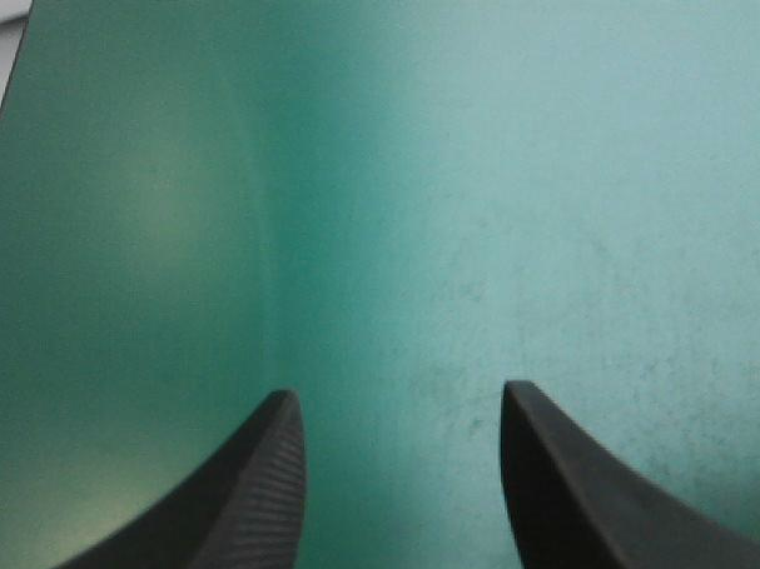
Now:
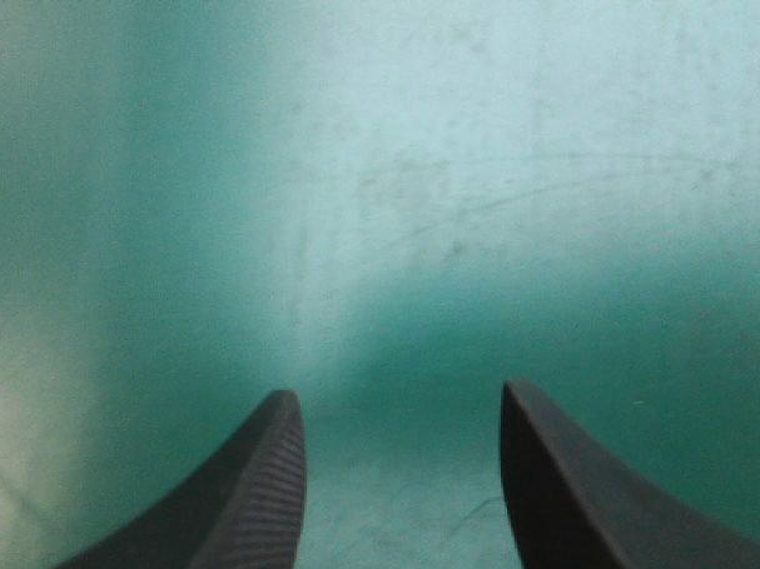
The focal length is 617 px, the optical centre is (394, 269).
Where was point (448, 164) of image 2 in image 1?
[464, 369]
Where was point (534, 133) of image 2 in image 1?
[519, 346]
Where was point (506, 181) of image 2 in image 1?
[502, 378]
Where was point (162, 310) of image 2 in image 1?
hidden
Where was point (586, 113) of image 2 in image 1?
[555, 331]
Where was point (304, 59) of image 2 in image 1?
[376, 312]
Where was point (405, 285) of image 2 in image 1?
[438, 448]
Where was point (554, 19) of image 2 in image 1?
[529, 275]
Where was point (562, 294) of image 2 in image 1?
hidden
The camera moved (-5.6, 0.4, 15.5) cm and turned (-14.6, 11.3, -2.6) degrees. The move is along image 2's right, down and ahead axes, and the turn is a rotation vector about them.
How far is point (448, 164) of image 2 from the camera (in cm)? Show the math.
In image 1: (464, 369)
Lens distortion: small
With the camera's turn undone = (464, 369) rotated by (14.6, -11.3, 2.6) degrees = (340, 211)
Parallax in x = 340 − 448 = -108 px
Pixels from centre = 340 − 394 = -54 px
Depth = (focal length × move right − pixels from centre × move ahead) / parallax = (617 × (-5.6) − (-54) × 15.5) / (-108) = (-3455.2 − (-837)) / (-108) = -2618.2 / (-108) = 24.2 cm
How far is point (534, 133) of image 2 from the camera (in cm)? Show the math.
In image 1: (519, 346)
Lens distortion: small
With the camera's turn undone = (519, 346) rotated by (14.6, -11.3, 2.6) degrees = (395, 190)
Parallax in x = 395 − 534 = -139 px
Pixels from centre = 395 − 394 = 1 px
Depth = (focal length × move right − pixels from centre × move ahead) / parallax = (617 × (-5.6) − 1 × 15.5) / (-139) = (-3455.2 − 15.5) / (-139) = -3470.7 / (-139) = 25.0 cm
